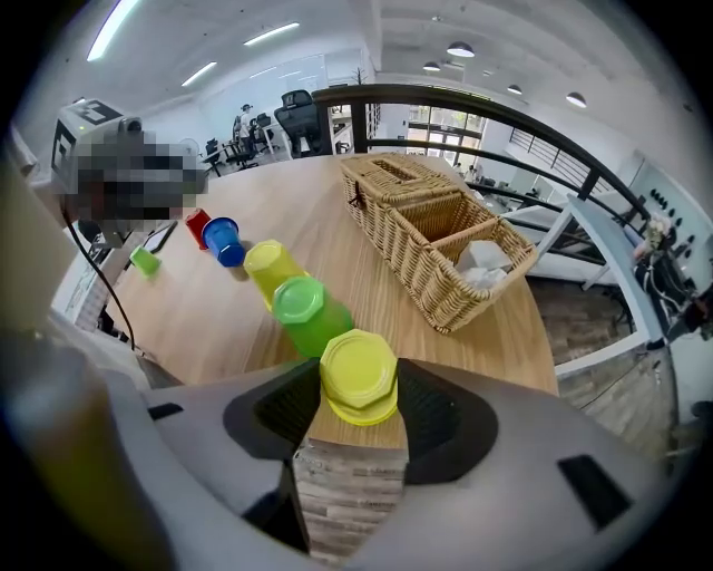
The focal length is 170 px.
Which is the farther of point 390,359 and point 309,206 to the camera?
point 309,206

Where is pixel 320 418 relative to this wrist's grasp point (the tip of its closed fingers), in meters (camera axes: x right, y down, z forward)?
(-0.034, 0.089, 0.034)

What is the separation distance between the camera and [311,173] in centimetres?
48.8

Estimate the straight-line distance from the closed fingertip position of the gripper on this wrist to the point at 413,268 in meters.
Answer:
0.122

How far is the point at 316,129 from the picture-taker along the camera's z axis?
1.432m

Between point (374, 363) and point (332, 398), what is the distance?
0.034m

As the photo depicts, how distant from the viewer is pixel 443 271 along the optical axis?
134 millimetres

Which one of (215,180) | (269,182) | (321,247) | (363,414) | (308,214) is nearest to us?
(363,414)

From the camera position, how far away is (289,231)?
0.313 metres

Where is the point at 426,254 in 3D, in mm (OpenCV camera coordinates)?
(61, -23, 149)

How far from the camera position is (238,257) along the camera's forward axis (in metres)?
0.261

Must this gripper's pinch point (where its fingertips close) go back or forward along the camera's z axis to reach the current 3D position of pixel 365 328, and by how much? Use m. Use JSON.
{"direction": "forward", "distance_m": 0.090}

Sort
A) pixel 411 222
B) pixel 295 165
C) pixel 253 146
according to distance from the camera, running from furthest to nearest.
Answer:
pixel 253 146, pixel 295 165, pixel 411 222

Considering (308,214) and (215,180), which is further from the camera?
(215,180)

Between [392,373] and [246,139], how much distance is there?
454.8 centimetres

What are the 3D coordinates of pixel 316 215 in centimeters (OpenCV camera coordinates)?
(-9.1, -13.4, 33.6)

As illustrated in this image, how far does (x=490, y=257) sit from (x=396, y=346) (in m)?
0.153

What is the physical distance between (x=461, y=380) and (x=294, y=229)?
342mm

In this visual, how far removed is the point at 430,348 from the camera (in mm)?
178

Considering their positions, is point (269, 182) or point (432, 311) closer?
point (432, 311)

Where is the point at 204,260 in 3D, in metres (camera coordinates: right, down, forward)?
(-0.341, -0.041, 0.290)

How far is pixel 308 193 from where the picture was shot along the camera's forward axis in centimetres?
40.2

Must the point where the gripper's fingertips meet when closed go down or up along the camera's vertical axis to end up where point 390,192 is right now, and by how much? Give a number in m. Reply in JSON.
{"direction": "up", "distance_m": 0.156}

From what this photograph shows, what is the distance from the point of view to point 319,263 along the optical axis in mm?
259

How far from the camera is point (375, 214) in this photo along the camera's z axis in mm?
220

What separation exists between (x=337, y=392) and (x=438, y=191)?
9.20 inches

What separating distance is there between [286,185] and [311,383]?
21.11 inches
